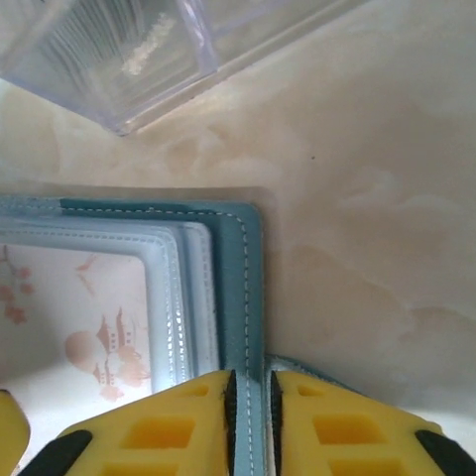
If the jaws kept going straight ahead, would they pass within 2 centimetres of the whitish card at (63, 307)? nope
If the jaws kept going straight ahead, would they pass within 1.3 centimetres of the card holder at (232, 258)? nope
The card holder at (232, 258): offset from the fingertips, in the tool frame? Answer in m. left by 0.005 metres, up by 0.028 metres and forward by 0.014 metres
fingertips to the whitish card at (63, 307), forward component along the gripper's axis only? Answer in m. 0.015 metres
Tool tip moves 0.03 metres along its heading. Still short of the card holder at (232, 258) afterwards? nope
